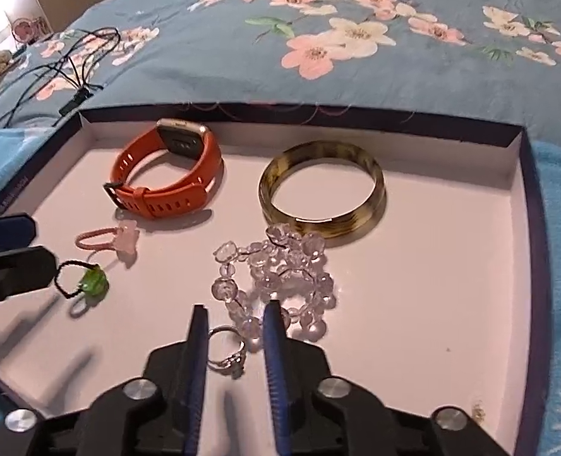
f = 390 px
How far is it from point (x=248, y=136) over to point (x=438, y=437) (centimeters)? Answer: Approximately 18.7 cm.
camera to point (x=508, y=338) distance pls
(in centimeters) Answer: Approximately 12.7 cm.
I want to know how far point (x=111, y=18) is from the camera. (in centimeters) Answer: Approximately 93.6 cm.
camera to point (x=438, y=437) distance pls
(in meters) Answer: Approximately 0.065 m.
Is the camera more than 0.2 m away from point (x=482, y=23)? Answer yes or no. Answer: Yes.
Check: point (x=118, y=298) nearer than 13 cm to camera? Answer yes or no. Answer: No.
